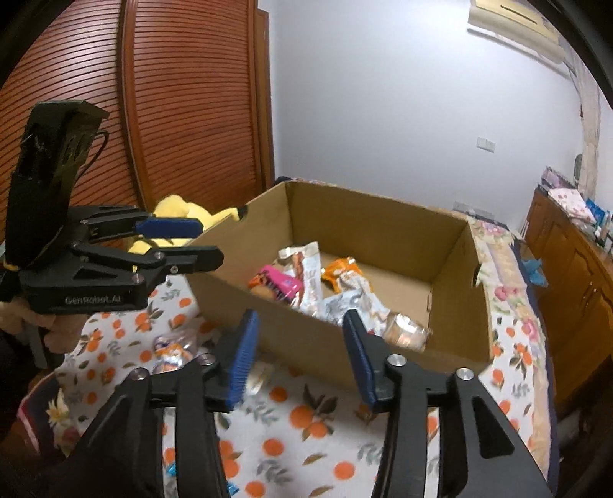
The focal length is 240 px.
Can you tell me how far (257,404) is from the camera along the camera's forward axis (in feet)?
0.695

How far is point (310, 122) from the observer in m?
1.932

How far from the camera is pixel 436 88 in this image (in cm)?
126.2

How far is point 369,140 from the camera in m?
1.796

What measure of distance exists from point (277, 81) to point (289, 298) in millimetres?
2267

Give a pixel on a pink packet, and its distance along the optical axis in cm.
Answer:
(278,285), 32.4 cm

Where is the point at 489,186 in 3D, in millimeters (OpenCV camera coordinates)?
(1605, -571, 1461)

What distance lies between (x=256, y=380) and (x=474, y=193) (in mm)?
2151

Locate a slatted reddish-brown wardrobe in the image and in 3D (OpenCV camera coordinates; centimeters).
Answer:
[184,100], at (-45.7, -60.7, 70.1)

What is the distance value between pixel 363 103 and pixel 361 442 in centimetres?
209.4

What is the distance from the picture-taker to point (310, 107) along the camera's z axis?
184.4cm

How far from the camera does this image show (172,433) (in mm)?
170

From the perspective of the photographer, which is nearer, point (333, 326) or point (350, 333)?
point (350, 333)

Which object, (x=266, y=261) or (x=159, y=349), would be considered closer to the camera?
(x=159, y=349)

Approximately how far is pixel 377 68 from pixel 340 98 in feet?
1.446

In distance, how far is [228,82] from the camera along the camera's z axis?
2.810 feet

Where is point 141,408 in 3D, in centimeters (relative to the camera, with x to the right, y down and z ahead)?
(-4.6, 4.5, 4.6)

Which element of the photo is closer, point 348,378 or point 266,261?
point 348,378

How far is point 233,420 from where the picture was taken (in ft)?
0.638
